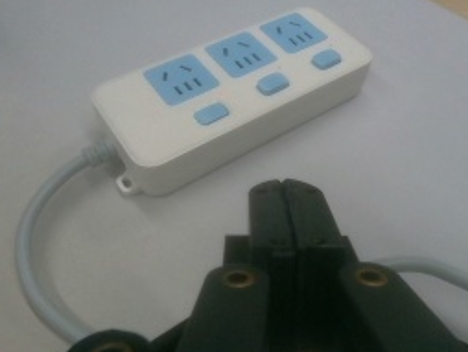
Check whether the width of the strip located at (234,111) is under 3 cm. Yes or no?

no

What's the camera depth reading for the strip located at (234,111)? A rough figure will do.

roughly 22 cm

